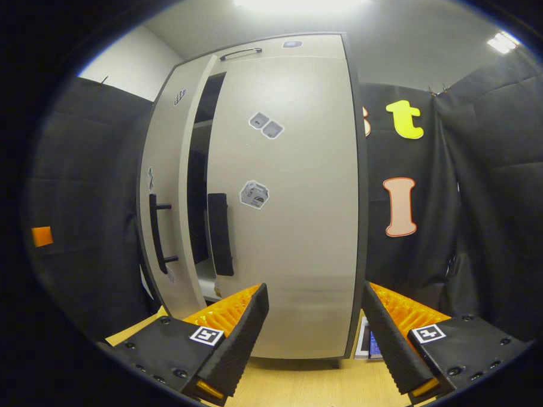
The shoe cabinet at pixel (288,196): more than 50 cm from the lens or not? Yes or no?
No

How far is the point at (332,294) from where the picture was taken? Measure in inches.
Roughly 11.0 in from the viewpoint.

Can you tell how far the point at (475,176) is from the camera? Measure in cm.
Depth: 44.0 cm.

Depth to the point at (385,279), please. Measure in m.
I'd say 0.685 m.

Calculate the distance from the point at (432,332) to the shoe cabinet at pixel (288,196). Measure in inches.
Approximately 10.1 in.

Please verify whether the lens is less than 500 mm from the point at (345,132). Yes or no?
Yes

